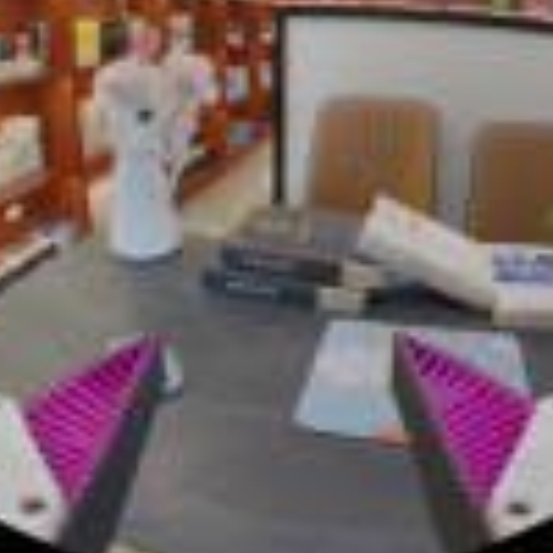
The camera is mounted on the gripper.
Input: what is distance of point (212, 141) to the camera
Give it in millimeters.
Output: Its depth is about 3448 millimeters.
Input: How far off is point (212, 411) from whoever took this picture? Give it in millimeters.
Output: 497 millimeters from the camera.
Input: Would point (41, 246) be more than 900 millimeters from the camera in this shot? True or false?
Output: True.
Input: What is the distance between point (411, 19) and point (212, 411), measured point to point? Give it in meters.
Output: They're about 1.41 meters apart.
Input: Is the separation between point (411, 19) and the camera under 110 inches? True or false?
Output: True.
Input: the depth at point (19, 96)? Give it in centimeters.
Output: I'd estimate 184 centimeters.
